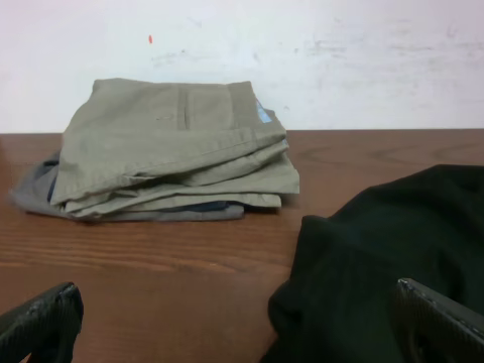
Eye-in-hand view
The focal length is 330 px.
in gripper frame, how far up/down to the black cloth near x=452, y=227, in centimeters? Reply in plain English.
The gripper should go 7.5 cm down.

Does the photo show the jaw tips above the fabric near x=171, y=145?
No.

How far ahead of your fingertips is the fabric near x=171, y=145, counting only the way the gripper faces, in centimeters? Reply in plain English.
It's 28.3 cm.

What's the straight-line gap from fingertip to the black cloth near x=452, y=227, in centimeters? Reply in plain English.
24.0 cm, roughly.

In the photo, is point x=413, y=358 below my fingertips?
Yes.

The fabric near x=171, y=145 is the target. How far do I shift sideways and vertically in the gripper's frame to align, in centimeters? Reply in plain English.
The gripper should go 7.4 cm to the left and 5.5 cm down.

